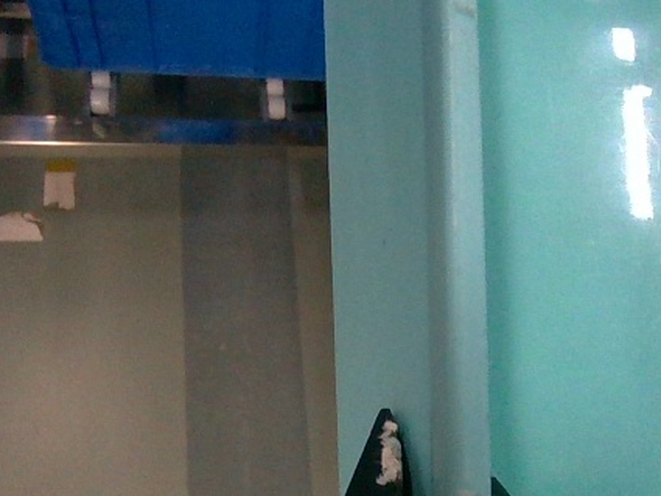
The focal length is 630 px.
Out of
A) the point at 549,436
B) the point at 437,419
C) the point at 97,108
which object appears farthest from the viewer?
the point at 97,108

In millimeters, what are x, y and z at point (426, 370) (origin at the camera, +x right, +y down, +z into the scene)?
(10, 13, 68)

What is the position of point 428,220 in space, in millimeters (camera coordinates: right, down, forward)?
(10, -3, 63)

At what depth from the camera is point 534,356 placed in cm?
16.8

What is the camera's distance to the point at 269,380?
955 mm

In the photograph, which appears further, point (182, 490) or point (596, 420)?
point (182, 490)

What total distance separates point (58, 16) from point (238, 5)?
0.20m

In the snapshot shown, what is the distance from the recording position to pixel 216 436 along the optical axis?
91.7 cm

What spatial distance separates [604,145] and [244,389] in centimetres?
82.9

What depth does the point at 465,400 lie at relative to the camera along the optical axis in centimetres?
7.2

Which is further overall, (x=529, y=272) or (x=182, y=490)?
(x=182, y=490)

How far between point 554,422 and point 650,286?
1.93 inches

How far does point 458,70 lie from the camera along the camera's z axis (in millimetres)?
64

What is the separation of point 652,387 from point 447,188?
0.471 feet

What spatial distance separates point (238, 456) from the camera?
91.6 centimetres

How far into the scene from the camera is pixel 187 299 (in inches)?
38.09

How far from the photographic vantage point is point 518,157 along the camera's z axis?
174 millimetres

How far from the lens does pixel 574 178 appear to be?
17.7 centimetres

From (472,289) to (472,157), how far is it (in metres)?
0.01

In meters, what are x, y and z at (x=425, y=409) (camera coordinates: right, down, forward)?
(0.010, 0.018, 0.068)

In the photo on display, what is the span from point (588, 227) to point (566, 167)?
18 mm

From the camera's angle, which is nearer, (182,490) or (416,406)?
(416,406)

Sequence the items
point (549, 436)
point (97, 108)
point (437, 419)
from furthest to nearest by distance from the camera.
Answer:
point (97, 108), point (549, 436), point (437, 419)
